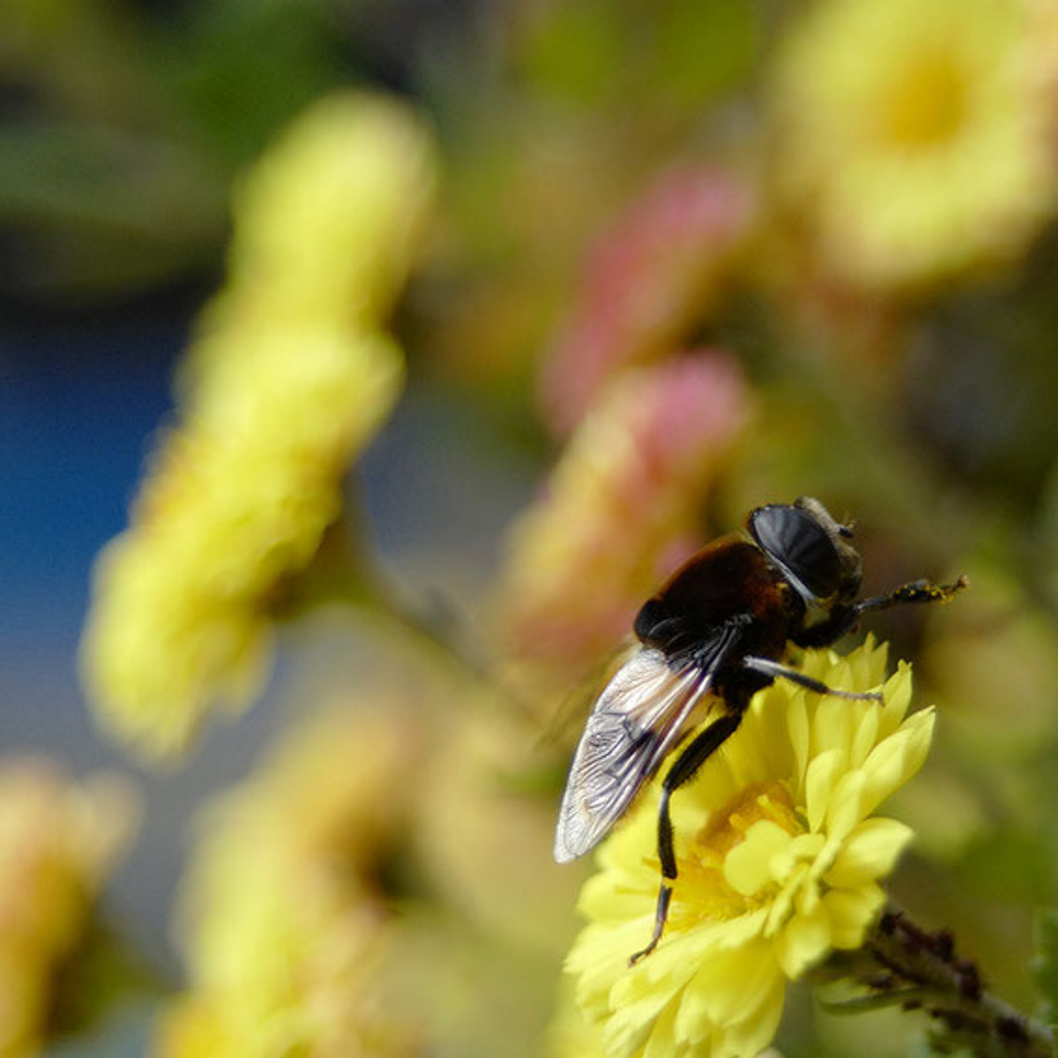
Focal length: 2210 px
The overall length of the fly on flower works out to 1.5 centimeters.
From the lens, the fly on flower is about 7.5 centimeters away.
